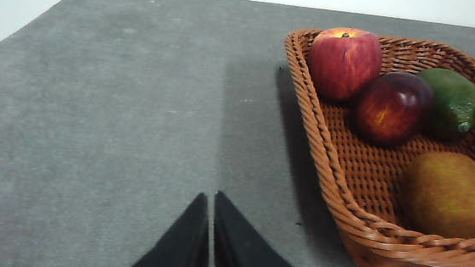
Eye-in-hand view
Camera view: the green fruit @ (451,101) left or right of the gripper? Answer in a sentence. Answer: I'd say right.
The yellow-brown fruit, left or right of the fingertips, and how much? Tell me briefly. Answer: 5.6 inches to the right, more or less.
Looking at this frame, should the TCP go left to align with the dark purple fruit @ (392,107)? Yes or no? Answer: No.
my fingertips and the brown wicker basket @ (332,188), less than 2 inches apart? Yes or no? Answer: No.
How far is the red apple from the end of the gripper fingers? Tell me briefly. Answer: Estimated at 10.8 inches.
What is the projected distance from the fingertips to the green fruit @ (451,101) along the approach direction? Tell me briefly. Answer: 8.2 inches in the pointing direction.
